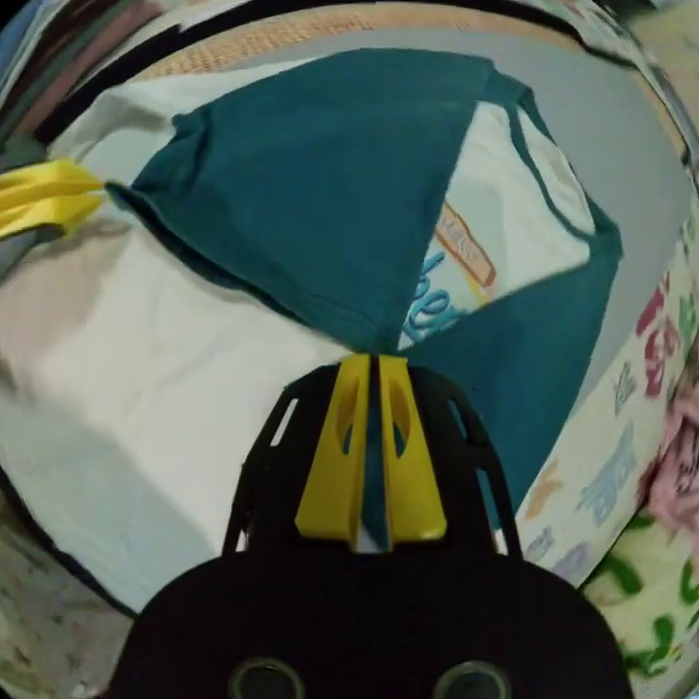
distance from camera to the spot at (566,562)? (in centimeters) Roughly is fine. About 43 centimeters
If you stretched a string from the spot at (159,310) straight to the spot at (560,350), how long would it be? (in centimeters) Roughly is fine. About 50 centimeters
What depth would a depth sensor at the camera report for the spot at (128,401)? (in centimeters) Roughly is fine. About 24 centimeters
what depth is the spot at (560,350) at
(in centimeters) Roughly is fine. About 34 centimeters
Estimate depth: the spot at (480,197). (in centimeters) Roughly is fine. About 31 centimeters
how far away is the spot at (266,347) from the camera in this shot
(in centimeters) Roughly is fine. About 27 centimeters
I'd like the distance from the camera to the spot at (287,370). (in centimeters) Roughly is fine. About 28 centimeters
